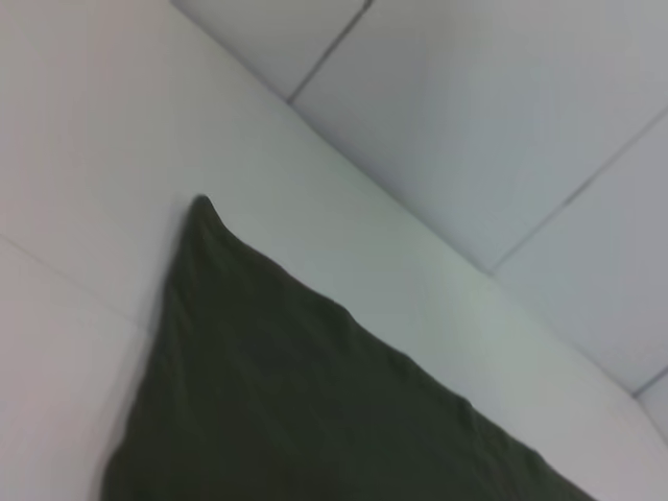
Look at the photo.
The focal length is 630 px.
<question>Is the dark green cloth at <314, 397> at less than 0.2 metres from the camera?</question>
<answer>no</answer>
<question>Is the point at <460, 277> at less than 1 metre from the camera?</question>
<answer>yes</answer>
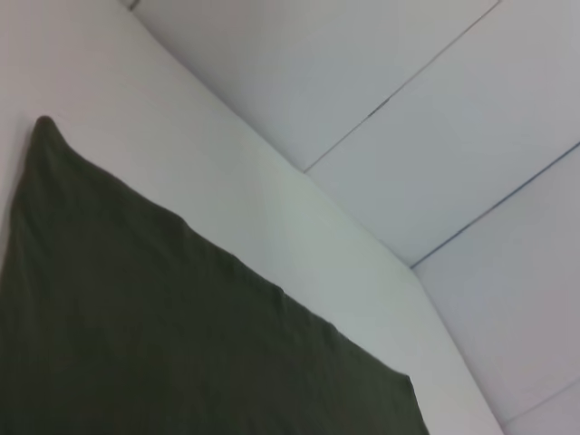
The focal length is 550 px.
<question>Is the point at <194, 393> at less than 0.8 metres from the camera?</question>
<answer>yes</answer>
<question>Is the shirt at <163, 326> at less than 0.8 metres from the camera?</question>
<answer>yes</answer>
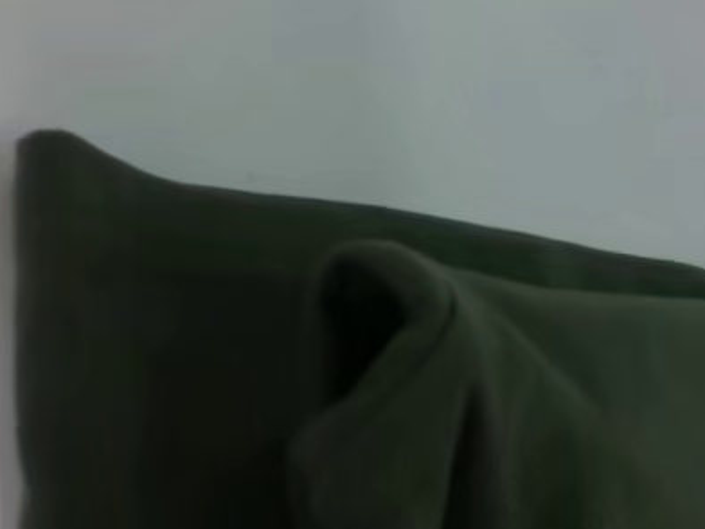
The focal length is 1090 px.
<question>Is the point at <623, 96> at less than 0.5 metres from the camera?</question>
<answer>yes</answer>
<question>Is the point at <90, 0> at less than 0.3 metres from the camera?</question>
<answer>yes</answer>
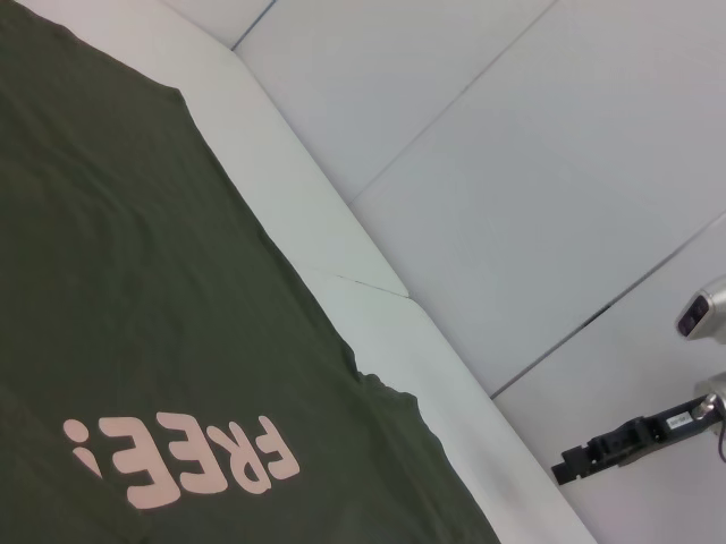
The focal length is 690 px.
<question>Is the point at <379, 206> at less than 0.5 metres from the camera?</question>
<answer>no</answer>
<question>Is the shirt at <137, 285> at less than 0.2 metres from the camera?</question>
<answer>no</answer>
